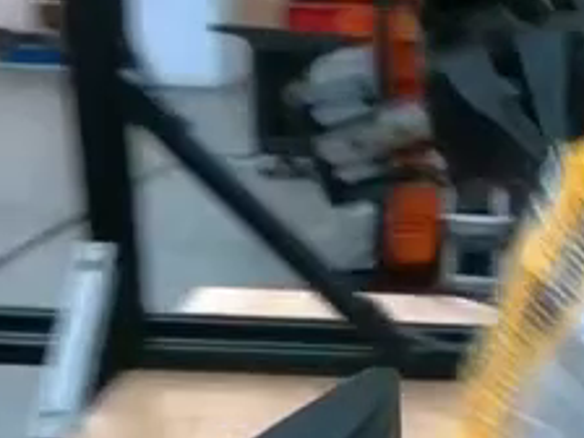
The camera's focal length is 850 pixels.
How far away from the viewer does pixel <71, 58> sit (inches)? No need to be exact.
26
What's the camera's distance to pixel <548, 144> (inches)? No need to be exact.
12
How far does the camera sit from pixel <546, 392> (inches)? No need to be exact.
11
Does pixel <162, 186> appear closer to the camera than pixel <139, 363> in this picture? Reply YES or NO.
NO
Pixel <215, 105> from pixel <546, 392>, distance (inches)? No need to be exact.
199
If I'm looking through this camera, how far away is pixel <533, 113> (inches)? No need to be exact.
13
